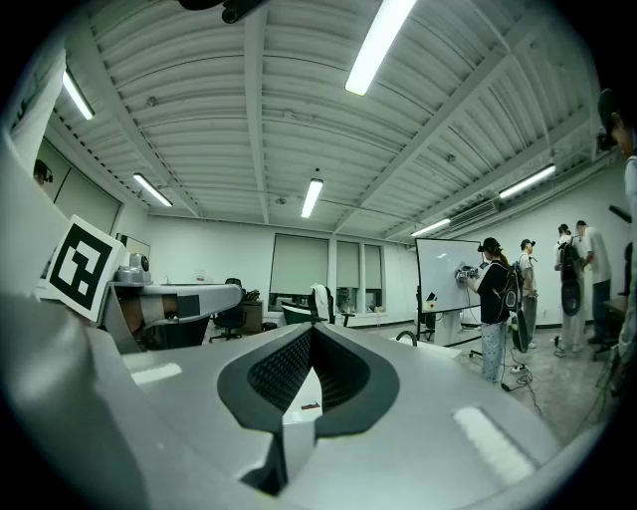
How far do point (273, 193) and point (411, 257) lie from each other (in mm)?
4501

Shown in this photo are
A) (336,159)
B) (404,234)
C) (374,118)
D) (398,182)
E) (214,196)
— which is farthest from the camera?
(404,234)

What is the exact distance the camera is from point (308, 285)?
3.745 metres

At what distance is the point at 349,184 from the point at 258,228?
2.532 metres

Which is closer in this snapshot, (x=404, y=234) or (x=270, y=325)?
(x=270, y=325)

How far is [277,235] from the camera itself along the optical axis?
3.859 metres

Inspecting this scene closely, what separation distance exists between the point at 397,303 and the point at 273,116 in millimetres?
4917

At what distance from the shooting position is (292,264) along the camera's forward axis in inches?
148.49

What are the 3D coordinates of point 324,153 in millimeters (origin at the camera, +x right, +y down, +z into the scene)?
(91, -1290, 1795)

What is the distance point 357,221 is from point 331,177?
1703mm

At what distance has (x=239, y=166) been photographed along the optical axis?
196.6 cm

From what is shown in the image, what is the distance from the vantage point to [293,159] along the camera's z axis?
6.229ft

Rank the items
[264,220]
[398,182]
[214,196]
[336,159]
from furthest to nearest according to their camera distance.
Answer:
[264,220] > [214,196] > [398,182] > [336,159]

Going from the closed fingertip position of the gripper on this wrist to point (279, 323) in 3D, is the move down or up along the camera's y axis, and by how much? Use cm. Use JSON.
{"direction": "down", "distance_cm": 163.1}

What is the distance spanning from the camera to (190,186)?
2.263 meters

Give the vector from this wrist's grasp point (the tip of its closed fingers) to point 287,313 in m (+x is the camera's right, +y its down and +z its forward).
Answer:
(-0.618, 1.203, 2.774)

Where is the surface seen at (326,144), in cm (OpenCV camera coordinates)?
(11.1, -132.4, 164.9)

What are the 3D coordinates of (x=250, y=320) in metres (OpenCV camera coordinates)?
(-1.349, 1.378, 2.700)

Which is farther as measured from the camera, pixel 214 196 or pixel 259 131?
pixel 214 196

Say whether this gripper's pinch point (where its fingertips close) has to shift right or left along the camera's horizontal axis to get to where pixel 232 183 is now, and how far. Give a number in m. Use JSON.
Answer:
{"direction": "left", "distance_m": 1.517}

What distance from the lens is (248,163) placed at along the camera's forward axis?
1.923 meters

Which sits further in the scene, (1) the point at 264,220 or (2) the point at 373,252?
(2) the point at 373,252

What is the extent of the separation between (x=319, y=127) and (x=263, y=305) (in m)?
3.251

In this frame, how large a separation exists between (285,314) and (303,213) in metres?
2.055

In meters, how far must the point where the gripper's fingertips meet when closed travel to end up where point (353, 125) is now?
1.955

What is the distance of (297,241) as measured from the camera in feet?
12.946

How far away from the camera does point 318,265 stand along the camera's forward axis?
3930mm
